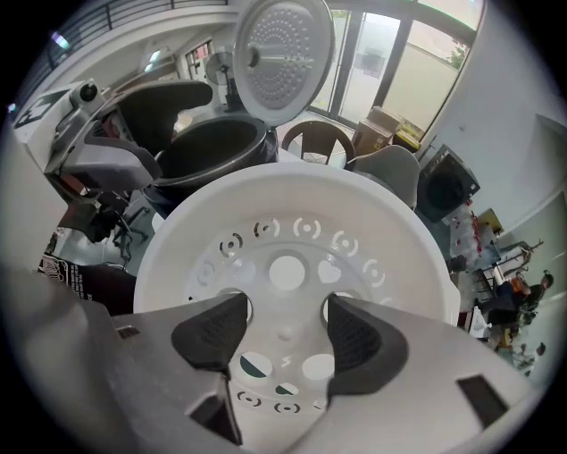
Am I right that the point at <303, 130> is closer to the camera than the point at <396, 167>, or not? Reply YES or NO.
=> NO
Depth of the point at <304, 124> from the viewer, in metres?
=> ~0.95 m
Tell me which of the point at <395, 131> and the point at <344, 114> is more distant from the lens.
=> The point at <344, 114>
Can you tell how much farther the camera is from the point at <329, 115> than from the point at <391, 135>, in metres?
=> ~1.14 m
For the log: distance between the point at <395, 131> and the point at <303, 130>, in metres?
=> ~1.93 m
